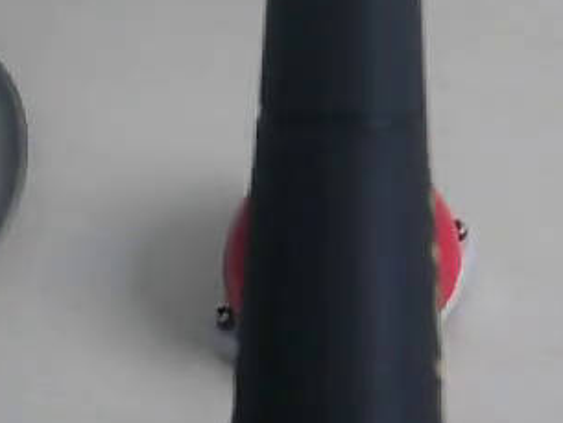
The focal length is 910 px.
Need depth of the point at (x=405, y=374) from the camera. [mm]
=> 84mm from the camera.
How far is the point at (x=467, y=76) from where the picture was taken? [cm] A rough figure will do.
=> 44cm.
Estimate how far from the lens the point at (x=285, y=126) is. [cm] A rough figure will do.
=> The point at (x=285, y=126) sits about 9cm away.
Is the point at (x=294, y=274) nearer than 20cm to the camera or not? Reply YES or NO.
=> YES
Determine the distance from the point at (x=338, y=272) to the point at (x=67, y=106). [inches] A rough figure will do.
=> My estimate is 16in.
